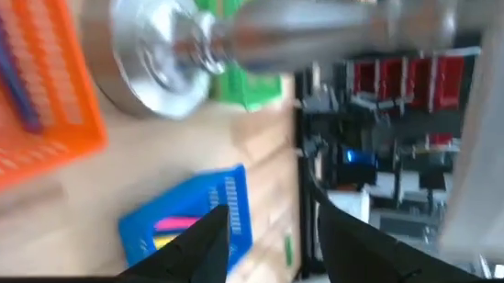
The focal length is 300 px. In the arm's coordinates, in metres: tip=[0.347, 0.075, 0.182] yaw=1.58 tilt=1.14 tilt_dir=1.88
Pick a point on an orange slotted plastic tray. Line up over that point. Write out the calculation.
Orange slotted plastic tray: pixel (3, 155)
Going straight down, the gripper lands at: (6, 189)
Gap right in the picture ≈ -0.009 m
Gap up in the picture ≈ 0.022 m
Picture right, in the arm's axes = (cos(yaw), sin(yaw)) = (cos(1.58), sin(1.58)) = (-0.009, 1.000)
Picture up, in the arm's axes = (-sin(yaw), cos(yaw)) = (-1.000, -0.009)
Move = gap right × picture right + gap up × picture up = -0.009 × (-0.009, 1.000) + 0.022 × (-1.000, -0.009) = (-0.022, -0.009) m
New position = tip + move = (0.347, 0.075) + (-0.022, -0.009) = (0.325, 0.066) m
Length of the move = √((-0.022)² + (-0.009)²) = 0.024 m
Lined up to begin with (within 0.02 m)? 0.024 ≥ 0.02, so no
